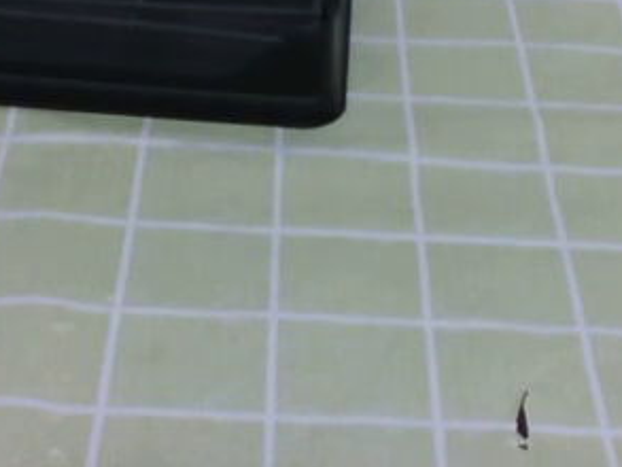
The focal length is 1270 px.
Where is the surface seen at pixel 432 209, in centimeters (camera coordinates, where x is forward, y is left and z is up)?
(40.9, -3.9, 0.8)

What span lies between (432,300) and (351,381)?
42mm

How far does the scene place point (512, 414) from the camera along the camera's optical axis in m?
0.352

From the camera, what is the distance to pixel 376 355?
36.1cm

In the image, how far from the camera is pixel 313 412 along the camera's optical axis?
13.55 inches

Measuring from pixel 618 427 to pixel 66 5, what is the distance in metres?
0.234

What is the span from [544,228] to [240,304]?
106 millimetres

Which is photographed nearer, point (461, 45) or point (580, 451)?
point (580, 451)

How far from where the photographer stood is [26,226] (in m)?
0.380

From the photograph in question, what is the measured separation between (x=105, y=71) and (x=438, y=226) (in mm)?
122

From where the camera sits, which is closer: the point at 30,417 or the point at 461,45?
the point at 30,417

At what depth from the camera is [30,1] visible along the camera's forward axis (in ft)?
1.459

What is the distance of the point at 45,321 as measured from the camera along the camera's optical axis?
0.355 m

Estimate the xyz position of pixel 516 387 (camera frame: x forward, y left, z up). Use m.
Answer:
(0.360, -0.058, -0.043)

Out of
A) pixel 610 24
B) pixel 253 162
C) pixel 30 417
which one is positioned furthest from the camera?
pixel 610 24

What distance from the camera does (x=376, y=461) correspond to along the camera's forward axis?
1.100ft

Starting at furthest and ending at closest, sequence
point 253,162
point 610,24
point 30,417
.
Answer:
point 610,24 → point 253,162 → point 30,417

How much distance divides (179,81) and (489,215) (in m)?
0.111

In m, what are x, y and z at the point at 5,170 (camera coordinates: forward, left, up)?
(0.396, 0.095, 0.020)

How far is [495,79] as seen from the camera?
0.465 meters

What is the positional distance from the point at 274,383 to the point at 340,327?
0.096ft

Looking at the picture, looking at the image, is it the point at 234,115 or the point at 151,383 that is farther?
the point at 234,115

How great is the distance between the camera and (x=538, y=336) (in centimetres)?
37.5
